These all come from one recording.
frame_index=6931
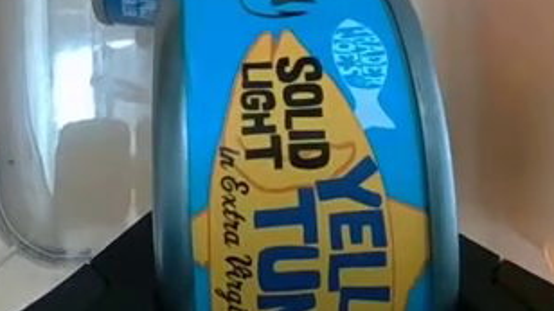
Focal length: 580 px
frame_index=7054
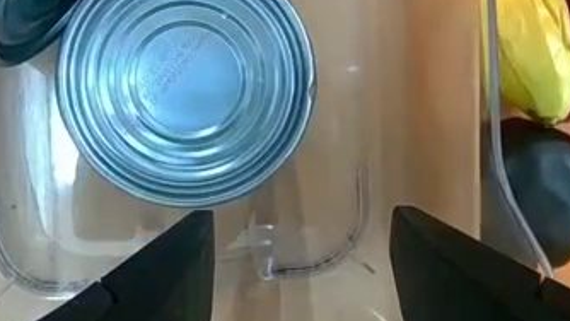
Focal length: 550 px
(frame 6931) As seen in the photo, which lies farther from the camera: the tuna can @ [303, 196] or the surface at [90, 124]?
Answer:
Between the tuna can @ [303, 196] and the surface at [90, 124], the object deeper in the scene is the surface at [90, 124].
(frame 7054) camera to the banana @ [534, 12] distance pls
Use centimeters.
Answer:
The depth at the banana @ [534, 12] is 18.5 cm.
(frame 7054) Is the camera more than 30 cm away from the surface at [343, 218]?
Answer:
no
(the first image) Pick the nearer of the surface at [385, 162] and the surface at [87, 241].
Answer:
Of the surface at [385, 162] and the surface at [87, 241], the lower depth value goes to the surface at [385, 162].
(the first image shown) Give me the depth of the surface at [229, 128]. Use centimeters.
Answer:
Measured from the camera, the surface at [229, 128] is 7.0 cm away.
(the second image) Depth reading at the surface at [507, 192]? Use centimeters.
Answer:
The distance between the lens and the surface at [507, 192] is 16.6 cm.
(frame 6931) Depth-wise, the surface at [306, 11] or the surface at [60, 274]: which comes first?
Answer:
Of the surface at [306, 11] and the surface at [60, 274], the shallower in depth is the surface at [306, 11].
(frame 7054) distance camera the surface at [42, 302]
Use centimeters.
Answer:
The surface at [42, 302] appears at a camera distance of 20.8 cm.
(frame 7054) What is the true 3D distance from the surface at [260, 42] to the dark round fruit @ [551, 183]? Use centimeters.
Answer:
Measured in 3D, the distance from the surface at [260, 42] to the dark round fruit @ [551, 183] is 10.5 cm.
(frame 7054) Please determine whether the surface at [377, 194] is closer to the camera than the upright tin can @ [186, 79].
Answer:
no
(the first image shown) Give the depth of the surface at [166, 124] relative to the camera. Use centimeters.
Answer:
The range from the camera to the surface at [166, 124] is 7.2 cm.
